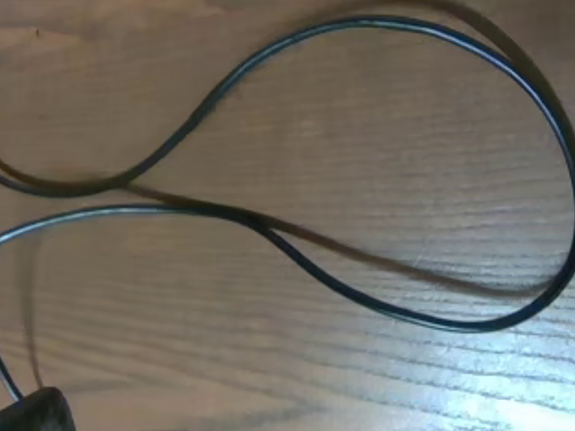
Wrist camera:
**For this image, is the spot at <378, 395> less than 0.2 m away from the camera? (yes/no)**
No.

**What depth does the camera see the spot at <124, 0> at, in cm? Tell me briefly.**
In this image, the depth of the spot at <124, 0> is roughly 30.2 cm.

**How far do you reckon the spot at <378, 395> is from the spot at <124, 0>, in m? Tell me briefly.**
The straight-line distance between the spot at <378, 395> and the spot at <124, 0> is 0.221 m.

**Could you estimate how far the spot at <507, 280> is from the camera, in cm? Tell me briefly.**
In this image, the depth of the spot at <507, 280> is roughly 21.8 cm.

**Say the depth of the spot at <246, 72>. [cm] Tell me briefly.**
The camera sees the spot at <246, 72> at a depth of 27.0 cm.

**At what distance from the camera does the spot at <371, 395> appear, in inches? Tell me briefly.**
Relative to the camera, the spot at <371, 395> sits at a depth of 10.1 in.

